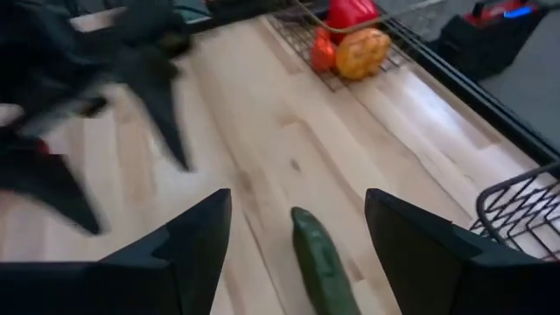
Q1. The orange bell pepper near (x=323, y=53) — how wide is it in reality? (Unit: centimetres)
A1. Just about 3.8 cm.

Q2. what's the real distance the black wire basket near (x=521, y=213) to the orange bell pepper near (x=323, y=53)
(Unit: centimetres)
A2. Looks like 33.1 cm.

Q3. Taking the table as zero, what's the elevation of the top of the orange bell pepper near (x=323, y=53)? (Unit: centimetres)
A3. It reaches 4.0 cm.

